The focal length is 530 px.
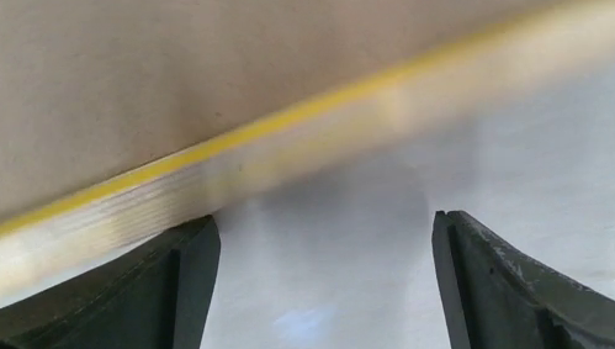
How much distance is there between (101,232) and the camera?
0.16 m

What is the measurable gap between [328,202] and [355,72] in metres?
0.04

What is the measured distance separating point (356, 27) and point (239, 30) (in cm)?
2.8

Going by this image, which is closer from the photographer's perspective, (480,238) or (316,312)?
(480,238)

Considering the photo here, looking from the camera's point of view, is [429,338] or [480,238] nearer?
[480,238]

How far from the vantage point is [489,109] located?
0.484 ft

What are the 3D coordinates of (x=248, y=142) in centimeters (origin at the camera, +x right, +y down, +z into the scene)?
(-1.5, -0.9, 14.4)

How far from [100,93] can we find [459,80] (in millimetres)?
89

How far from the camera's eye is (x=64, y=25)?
0.398 feet

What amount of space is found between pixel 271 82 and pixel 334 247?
6.0cm

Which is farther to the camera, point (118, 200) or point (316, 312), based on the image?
point (316, 312)

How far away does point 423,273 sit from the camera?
174 millimetres

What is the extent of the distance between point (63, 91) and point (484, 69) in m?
0.10

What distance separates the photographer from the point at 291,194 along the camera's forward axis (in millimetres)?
155

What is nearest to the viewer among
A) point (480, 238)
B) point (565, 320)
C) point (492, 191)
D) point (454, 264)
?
point (565, 320)

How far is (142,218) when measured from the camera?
155mm

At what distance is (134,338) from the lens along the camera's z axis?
0.10 meters

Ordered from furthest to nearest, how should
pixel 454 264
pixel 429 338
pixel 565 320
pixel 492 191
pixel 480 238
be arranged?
pixel 429 338 > pixel 492 191 > pixel 454 264 > pixel 480 238 > pixel 565 320

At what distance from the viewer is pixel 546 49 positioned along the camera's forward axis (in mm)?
131

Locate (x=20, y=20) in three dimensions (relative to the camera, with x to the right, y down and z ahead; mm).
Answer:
(-63, -34, 120)

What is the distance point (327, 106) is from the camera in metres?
0.14

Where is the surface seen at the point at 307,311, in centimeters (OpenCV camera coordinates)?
(0.0, 4.4, 17.7)

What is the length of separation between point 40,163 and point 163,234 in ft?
0.14
